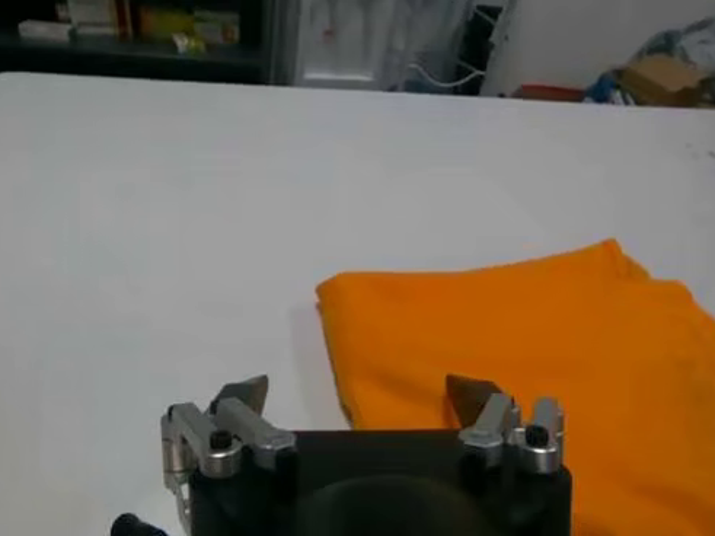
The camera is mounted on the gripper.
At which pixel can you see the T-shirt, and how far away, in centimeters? (555, 351), 30.9 cm
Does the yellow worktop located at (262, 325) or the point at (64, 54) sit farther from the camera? Not in frame.
